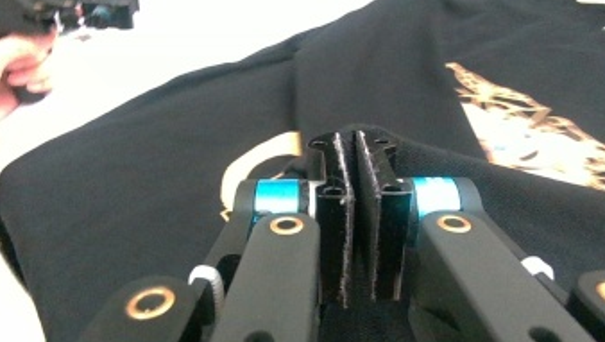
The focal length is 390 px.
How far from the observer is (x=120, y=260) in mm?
233

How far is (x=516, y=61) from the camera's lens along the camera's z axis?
0.313 meters

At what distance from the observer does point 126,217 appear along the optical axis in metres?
0.258

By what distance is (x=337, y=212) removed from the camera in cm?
8.9

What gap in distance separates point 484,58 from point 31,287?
0.364 m

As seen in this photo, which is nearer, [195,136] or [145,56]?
[195,136]

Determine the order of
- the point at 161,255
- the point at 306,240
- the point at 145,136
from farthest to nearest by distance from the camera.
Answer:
the point at 145,136, the point at 161,255, the point at 306,240

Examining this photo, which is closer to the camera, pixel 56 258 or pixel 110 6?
pixel 56 258

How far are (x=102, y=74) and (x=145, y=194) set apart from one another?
212 millimetres

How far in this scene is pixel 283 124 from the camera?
0.305m

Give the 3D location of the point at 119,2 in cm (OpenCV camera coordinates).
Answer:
(-15.8, -14.5, 34.6)

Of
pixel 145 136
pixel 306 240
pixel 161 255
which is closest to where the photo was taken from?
pixel 306 240

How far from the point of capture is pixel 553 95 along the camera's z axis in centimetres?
27.8

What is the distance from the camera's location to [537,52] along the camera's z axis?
319 millimetres

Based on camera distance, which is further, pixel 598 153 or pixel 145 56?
pixel 145 56

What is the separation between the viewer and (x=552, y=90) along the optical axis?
282mm

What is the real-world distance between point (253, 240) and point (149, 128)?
287 millimetres

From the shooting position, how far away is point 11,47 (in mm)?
340

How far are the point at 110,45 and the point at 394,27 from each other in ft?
1.071

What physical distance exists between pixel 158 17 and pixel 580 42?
0.466 meters

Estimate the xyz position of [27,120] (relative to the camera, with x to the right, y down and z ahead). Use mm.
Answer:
(-256, -46, 371)

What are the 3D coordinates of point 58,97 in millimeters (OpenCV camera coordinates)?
(-242, -72, 395)

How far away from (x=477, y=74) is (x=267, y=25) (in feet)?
0.776
